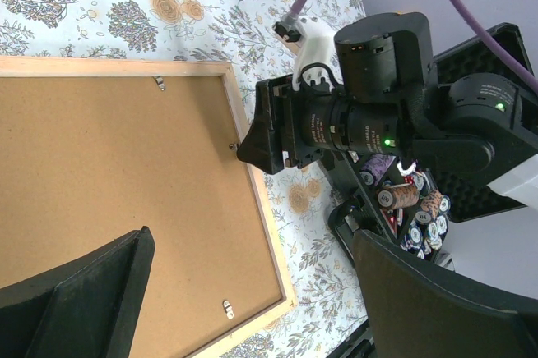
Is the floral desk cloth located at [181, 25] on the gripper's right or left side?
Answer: left
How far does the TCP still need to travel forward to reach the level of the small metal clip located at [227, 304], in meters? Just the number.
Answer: 0.086
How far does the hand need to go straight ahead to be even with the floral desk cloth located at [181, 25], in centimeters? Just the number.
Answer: 36.8
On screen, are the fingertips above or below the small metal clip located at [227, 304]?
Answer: above
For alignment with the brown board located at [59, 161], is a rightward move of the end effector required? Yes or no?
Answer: no
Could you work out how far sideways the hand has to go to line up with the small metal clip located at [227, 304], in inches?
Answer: left by 1.3
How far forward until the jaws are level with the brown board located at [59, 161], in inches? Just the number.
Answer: 6.0
